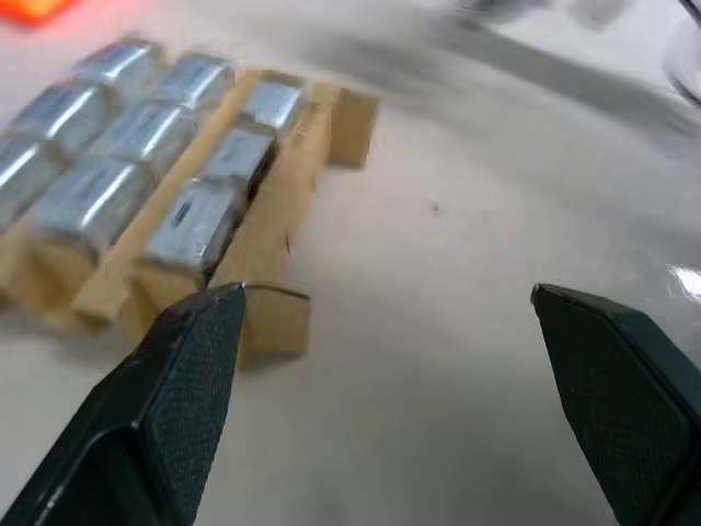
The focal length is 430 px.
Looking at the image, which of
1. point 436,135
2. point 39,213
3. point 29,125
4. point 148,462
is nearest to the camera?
point 148,462

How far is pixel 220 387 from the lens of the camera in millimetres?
84

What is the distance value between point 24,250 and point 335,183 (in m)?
0.155

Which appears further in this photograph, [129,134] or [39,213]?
[129,134]

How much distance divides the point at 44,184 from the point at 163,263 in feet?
0.243

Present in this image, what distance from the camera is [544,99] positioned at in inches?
13.39

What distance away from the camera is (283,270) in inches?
8.46

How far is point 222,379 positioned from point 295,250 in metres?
0.141

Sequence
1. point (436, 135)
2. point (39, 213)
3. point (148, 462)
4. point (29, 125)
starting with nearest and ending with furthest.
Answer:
point (148, 462) → point (39, 213) → point (29, 125) → point (436, 135)

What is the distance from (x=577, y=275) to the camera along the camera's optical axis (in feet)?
0.761

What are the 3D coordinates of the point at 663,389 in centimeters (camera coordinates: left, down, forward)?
(-4.4, 1.7, 6.1)

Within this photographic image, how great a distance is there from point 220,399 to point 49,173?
0.511 feet

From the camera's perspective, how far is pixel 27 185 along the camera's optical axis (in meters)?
0.174

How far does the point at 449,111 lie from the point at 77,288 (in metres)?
0.262

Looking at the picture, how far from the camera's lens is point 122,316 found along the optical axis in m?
0.149

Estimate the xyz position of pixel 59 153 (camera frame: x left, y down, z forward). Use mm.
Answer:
(128, -49, 186)

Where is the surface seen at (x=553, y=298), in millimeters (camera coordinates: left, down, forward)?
(-44, 7, 94)

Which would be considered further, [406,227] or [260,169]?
[406,227]

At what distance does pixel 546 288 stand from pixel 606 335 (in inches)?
1.06

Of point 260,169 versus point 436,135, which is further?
point 436,135

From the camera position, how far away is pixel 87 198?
16.4 centimetres

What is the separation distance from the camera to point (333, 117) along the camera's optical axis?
0.796ft

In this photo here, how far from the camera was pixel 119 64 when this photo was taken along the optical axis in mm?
224
